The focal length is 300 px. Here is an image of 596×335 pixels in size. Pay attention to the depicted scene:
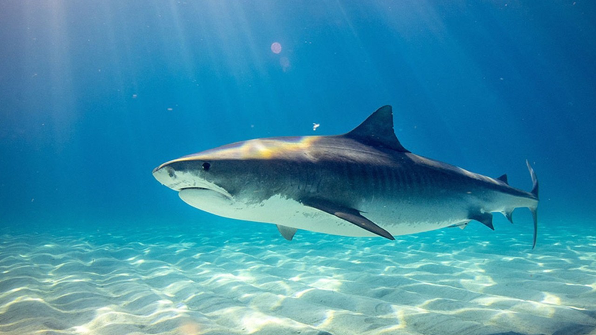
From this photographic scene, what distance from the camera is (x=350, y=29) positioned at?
35594 mm

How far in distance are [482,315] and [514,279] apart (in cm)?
229

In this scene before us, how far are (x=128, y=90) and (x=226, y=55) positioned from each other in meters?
22.9

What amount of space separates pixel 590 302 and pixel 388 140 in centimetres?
286

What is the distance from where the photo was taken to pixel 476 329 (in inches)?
99.1

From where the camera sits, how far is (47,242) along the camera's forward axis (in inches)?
407

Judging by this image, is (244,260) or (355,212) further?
(244,260)

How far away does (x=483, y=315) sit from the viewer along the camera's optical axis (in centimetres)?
289

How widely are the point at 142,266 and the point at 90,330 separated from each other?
3.76m

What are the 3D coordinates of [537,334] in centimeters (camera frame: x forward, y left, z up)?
(240, -190, -133)

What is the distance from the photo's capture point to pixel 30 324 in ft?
9.64

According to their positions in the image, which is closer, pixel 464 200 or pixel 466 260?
pixel 464 200

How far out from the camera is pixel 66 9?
29.5 m

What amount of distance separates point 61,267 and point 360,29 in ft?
122

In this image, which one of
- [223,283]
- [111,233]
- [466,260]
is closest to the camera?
[223,283]

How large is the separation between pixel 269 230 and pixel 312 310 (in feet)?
39.0

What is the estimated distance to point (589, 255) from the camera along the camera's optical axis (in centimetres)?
672

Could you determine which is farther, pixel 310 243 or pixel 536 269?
pixel 310 243

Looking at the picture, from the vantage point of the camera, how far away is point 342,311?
309 cm

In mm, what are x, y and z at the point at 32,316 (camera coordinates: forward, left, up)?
(3162, 2776, -1562)

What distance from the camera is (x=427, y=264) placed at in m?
5.93

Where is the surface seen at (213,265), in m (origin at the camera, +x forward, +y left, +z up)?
(6.18, 1.73, -2.01)

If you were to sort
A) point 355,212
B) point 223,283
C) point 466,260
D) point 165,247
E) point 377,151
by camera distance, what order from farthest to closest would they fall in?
point 165,247, point 466,260, point 223,283, point 377,151, point 355,212
